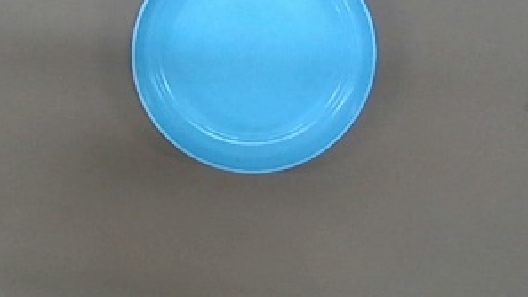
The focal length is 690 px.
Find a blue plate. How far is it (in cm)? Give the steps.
Location: (255, 34)
Endpoints: (132, 53), (376, 53)
Apparent size = 376 − 132 = 244 px
Real size ≈ 19.6 cm
Depth = focal length × real size / apparent size = 690 × 19.6 / 244 = 55.4 cm
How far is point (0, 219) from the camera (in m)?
0.607
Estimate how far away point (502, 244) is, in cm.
61.3
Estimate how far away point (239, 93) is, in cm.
57.8
